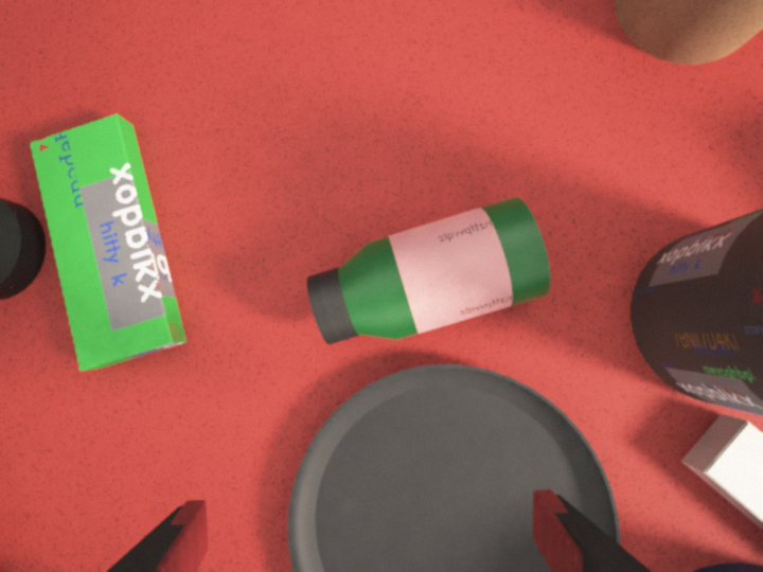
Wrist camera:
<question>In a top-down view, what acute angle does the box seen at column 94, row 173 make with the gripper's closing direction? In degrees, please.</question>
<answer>75</answer>
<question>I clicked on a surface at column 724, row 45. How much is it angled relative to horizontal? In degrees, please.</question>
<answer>88</answer>
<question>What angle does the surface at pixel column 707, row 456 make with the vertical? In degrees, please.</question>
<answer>0</answer>
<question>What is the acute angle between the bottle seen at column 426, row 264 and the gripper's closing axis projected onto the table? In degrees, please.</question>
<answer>16</answer>
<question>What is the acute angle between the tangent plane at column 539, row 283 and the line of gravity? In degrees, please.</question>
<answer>39</answer>
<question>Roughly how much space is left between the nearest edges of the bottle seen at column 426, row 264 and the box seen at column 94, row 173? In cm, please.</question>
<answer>6.8</answer>
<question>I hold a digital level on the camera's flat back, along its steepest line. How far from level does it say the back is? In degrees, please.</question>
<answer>7</answer>
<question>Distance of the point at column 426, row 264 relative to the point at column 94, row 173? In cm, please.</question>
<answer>16.1</answer>
